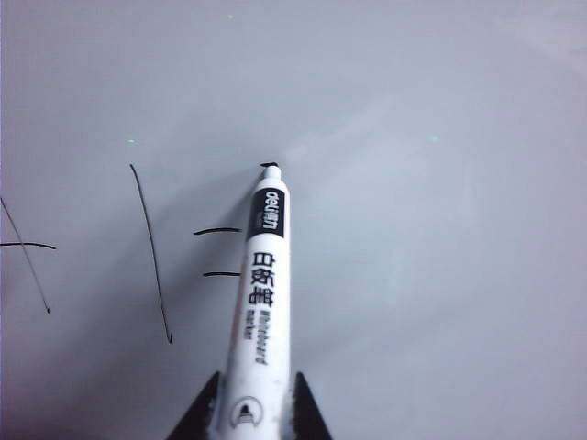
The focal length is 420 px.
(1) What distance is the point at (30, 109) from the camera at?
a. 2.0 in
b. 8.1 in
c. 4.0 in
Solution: b
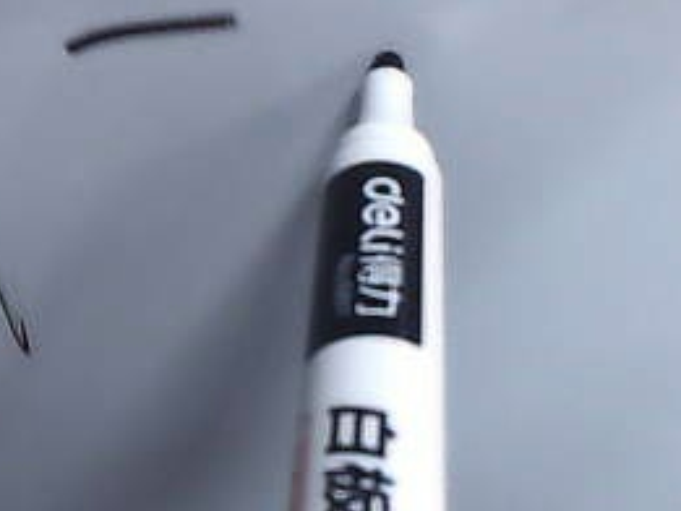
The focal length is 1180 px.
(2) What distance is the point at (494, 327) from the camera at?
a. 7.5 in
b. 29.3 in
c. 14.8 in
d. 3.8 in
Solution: a
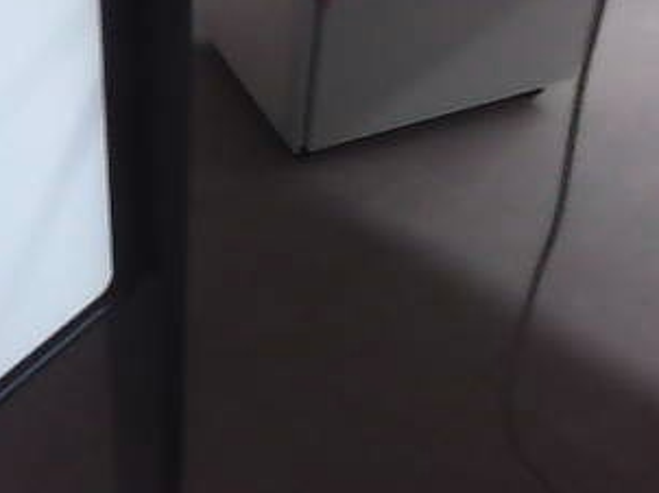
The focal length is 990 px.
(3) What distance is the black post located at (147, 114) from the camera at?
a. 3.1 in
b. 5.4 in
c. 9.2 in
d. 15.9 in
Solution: d
